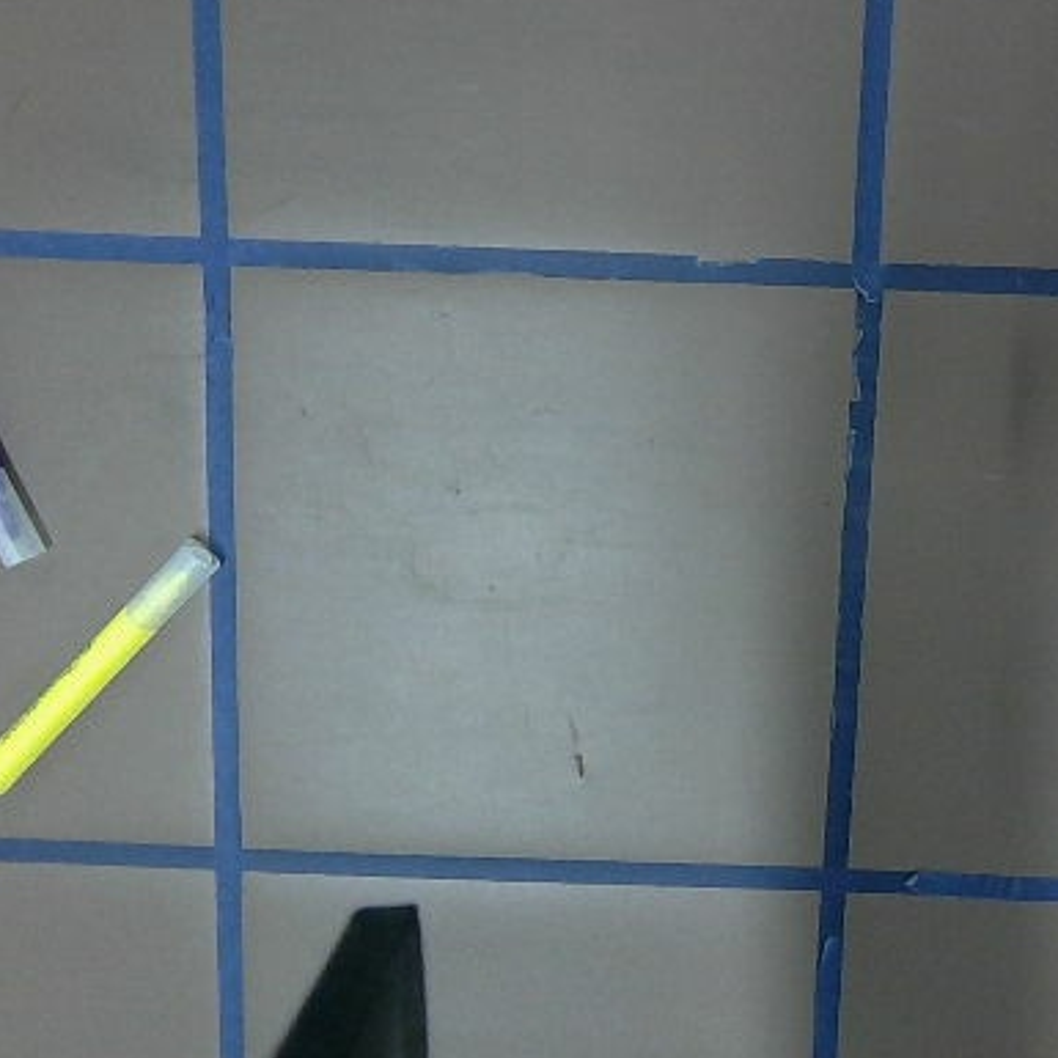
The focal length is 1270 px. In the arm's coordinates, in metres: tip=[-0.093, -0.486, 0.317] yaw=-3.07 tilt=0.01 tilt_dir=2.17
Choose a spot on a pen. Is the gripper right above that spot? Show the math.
Pen: pixel (193, 561)
Where the gripper would land: (738, 513)
Error right in the picture ≈ -0.205 m
Error up in the picture ≈ -0.013 m
Picture right, in the arm's axes = (cos(yaw), sin(yaw)) = (cos(-3.07), sin(-3.07)) = (-0.997, -0.072)
Picture up, in the arm's axes = (-sin(yaw), cos(yaw)) = (0.072, -0.997)
Move = error right · picture right + error up · picture up = -0.205 · (-0.997, -0.072) + (-0.013) · (0.072, -0.997) = (0.203, 0.028) m
Goal = tip + move = (-0.093, -0.486) + (0.203, 0.028) = (0.110, -0.458) m
Distance to move = √(0.203² + 0.028²) = 0.205 m
Lined up (within 0.02 m)? 0.205 ≥ 0.02, so no
